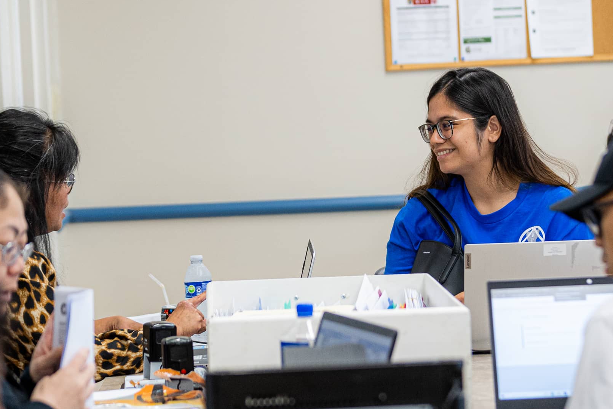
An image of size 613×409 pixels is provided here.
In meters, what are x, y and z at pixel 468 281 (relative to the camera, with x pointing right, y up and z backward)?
(0.38, -0.18, -2.14)

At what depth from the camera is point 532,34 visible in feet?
12.3

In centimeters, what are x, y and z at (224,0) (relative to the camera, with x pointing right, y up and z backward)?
(-33, 83, -379)

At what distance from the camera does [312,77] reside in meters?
3.79

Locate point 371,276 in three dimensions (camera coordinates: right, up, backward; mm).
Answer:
(147, -163, -2057)

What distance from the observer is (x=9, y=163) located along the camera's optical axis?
2.26m

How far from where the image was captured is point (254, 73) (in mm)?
3797

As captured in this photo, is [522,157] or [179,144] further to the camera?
[179,144]

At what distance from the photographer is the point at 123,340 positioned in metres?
2.45

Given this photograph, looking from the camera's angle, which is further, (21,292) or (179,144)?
(179,144)

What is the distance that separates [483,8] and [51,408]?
2.76 metres

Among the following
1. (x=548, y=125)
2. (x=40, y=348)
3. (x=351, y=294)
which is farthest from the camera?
(x=548, y=125)

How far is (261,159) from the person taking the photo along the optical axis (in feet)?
12.5

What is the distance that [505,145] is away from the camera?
2.86 m

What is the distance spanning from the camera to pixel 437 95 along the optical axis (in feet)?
9.58

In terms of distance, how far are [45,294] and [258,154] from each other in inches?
75.9

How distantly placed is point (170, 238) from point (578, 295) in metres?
2.34

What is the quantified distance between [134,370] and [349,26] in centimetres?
190

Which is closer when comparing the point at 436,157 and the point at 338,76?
the point at 436,157

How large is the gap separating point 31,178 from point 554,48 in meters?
2.31

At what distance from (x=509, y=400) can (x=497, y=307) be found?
18cm

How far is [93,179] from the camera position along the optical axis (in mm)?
3818

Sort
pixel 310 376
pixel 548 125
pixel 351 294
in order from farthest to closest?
pixel 548 125 → pixel 351 294 → pixel 310 376
